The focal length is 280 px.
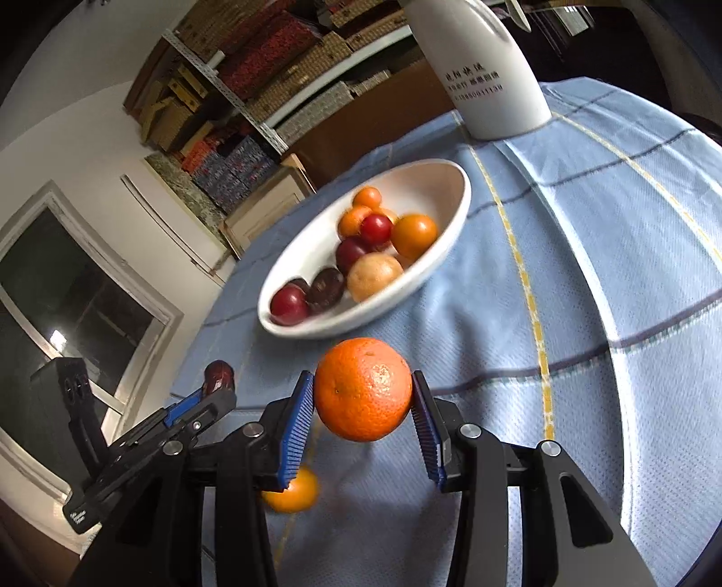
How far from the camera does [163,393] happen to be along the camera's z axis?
3.266ft

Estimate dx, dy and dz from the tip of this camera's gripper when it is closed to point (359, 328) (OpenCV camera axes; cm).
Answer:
(-0.4, -1.9, 10.1)

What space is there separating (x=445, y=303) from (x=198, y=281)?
1.498 meters

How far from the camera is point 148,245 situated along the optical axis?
110.4 cm

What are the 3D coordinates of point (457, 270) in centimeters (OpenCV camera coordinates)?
(7.3, -2.9, 20.5)

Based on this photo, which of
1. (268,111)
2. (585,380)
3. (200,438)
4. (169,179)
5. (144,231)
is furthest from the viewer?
(169,179)

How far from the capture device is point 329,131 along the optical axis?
1.038 m

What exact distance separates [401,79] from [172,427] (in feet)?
4.041

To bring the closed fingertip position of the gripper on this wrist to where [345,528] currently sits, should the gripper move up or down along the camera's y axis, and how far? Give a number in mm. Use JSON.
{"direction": "down", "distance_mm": 91}

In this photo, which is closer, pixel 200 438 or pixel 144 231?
pixel 200 438

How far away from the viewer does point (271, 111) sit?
0.982 meters

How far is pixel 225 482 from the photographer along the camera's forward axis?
0.051 meters

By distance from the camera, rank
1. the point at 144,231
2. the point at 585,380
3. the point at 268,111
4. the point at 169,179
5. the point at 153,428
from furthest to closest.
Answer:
the point at 169,179
the point at 144,231
the point at 268,111
the point at 153,428
the point at 585,380

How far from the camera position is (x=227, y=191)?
140.0cm

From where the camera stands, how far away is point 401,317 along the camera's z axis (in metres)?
0.210

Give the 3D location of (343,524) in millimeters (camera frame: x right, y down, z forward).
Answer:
(-12, 126, 125)

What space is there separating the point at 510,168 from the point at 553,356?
8.70 inches

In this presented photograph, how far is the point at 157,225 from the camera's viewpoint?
3.783 feet

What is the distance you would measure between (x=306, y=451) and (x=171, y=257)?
147.4 centimetres

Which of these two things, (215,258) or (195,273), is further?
(215,258)

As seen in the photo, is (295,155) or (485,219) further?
(295,155)

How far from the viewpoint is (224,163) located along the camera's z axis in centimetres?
126.6

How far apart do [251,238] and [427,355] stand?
1465mm

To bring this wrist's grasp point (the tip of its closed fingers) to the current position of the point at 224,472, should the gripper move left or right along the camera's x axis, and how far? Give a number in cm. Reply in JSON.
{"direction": "left", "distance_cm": 3.6}

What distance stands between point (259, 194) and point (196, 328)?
762 millimetres

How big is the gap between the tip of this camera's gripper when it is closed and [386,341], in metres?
0.077

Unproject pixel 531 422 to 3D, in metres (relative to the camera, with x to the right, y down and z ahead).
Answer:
(0.081, 0.055, 0.107)
